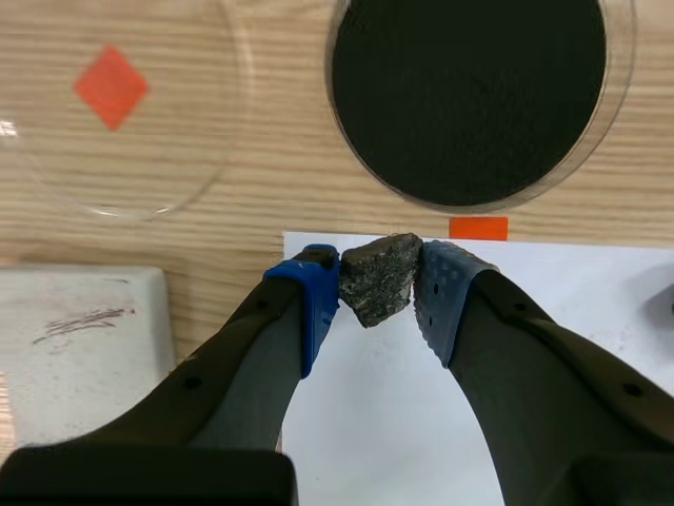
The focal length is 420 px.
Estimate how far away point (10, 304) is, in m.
0.144
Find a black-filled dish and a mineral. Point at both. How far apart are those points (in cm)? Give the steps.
Black-filled dish: pixel (617, 94), depth: about 13.1 cm
Mineral: pixel (379, 278), depth: about 14.0 cm
Offset in the image plane: about 9.6 cm
Depth offset = 14.0 - 13.1 = 0.9 cm
Straight-line distance = sqrt(offset in the image plane^2 + depth offset^2) = sqrt(9.6^2 + 0.9^2) = 9.6 cm
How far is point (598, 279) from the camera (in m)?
0.144
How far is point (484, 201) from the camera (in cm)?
13.7
